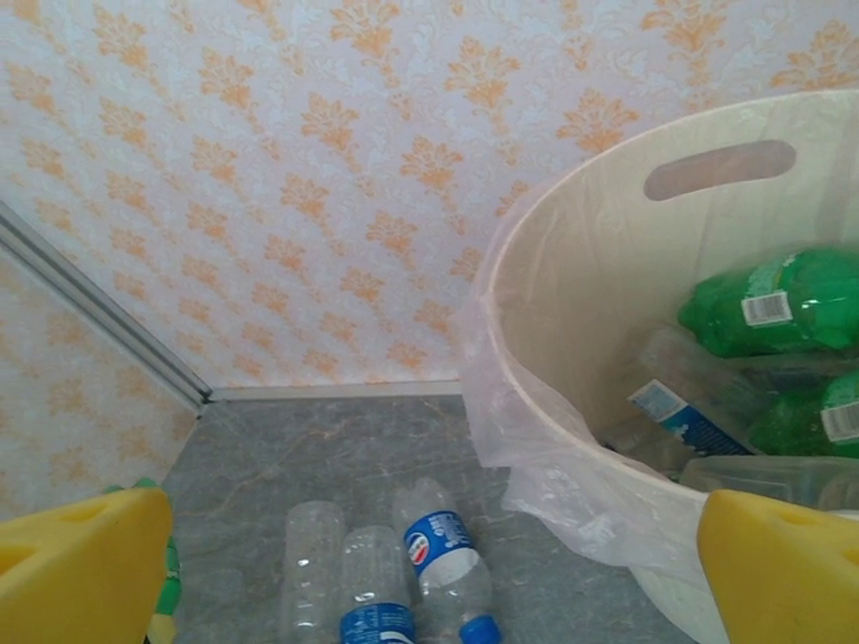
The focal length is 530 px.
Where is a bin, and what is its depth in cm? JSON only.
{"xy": [604, 248], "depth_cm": 37.5}
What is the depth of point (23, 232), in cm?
67.1
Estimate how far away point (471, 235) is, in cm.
50.8
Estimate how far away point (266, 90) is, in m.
0.45
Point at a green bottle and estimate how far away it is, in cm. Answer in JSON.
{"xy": [792, 305], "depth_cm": 30.6}
